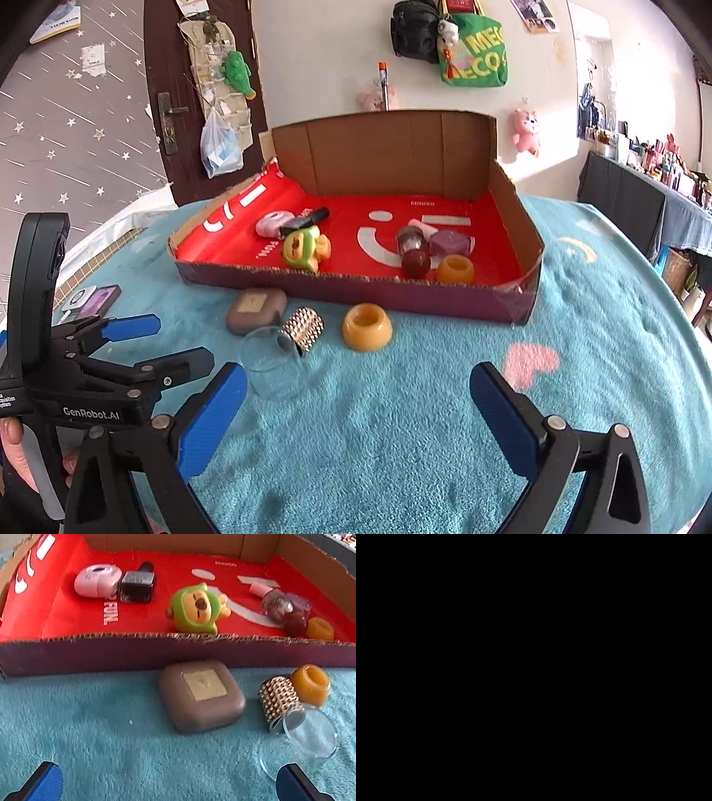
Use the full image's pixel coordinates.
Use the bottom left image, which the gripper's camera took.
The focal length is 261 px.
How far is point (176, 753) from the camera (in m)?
0.145
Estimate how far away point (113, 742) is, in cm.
14.4
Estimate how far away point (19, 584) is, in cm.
18.3
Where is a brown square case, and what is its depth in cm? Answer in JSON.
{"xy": [202, 695], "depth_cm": 15.4}
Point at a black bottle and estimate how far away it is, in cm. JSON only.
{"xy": [137, 585], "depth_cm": 23.1}
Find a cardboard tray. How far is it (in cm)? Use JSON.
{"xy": [170, 658], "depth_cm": 17.2}
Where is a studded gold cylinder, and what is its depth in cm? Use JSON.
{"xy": [281, 698], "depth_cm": 15.7}
